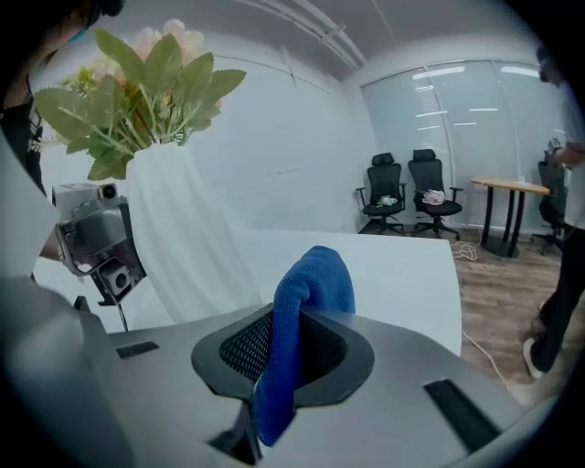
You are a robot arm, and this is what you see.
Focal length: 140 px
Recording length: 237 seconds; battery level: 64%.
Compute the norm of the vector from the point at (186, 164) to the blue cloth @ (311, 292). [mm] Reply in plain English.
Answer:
It comes to 886 millimeters.
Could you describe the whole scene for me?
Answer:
A wide-angle view shows a gripper holding a blue cloth near a white table, with a tall white vase of leafy flowers on the left. Behind it is a bright room with a white wall, black office chairs, a small wood-topped table and frosted glass panels. Parts of people are visible at the left and right edges.
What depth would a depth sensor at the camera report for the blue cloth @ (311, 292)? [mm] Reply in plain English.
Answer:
The blue cloth @ (311, 292) sits about 84 millimeters away.
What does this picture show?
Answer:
It shows a gripper with a blue cloth in front of a white table and a white vase of flowers, in an office-like room.
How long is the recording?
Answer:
237 seconds
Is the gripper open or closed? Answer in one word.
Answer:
Closed
